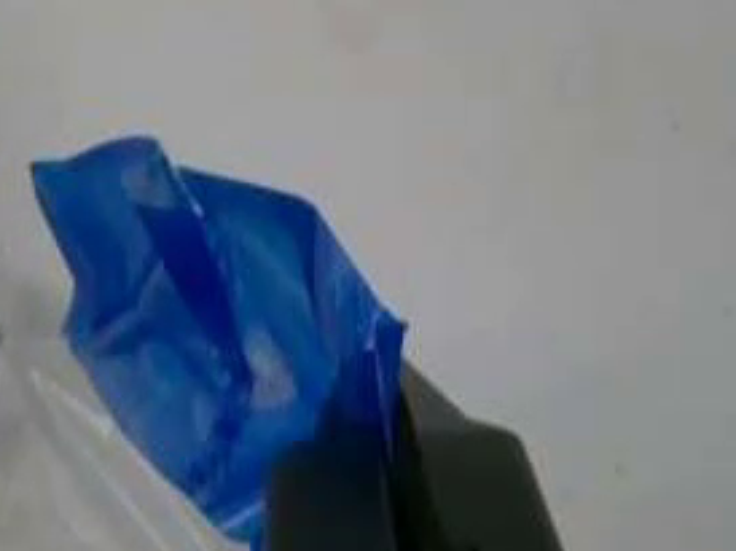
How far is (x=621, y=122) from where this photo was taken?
0.39 m

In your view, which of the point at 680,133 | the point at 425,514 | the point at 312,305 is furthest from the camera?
the point at 680,133

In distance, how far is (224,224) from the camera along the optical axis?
0.15 meters

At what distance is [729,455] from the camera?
1.302ft

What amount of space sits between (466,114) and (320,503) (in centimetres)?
28.9

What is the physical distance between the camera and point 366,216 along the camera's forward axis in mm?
395

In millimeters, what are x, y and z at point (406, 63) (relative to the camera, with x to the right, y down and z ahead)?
(15, -67, 388)

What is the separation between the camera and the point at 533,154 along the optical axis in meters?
0.39

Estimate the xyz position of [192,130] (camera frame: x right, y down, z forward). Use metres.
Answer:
(-0.080, -0.048, 0.394)

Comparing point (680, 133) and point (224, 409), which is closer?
point (224, 409)

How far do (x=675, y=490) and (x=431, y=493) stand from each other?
0.32m

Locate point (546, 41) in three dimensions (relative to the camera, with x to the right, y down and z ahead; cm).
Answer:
(7.3, -7.2, 38.4)

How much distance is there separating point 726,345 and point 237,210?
303 millimetres

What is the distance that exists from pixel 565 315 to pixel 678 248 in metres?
0.05

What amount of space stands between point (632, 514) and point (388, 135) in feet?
0.56

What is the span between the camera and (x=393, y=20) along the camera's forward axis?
15.20 inches

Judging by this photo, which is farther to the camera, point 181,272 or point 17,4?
point 17,4

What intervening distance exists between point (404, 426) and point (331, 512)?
0.02 m

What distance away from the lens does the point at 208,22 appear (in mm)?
390

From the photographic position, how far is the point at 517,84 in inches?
15.21

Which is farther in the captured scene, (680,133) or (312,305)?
(680,133)

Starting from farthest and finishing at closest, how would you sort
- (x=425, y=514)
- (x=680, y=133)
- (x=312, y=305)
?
(x=680, y=133), (x=312, y=305), (x=425, y=514)

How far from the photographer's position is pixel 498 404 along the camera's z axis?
40.0 cm
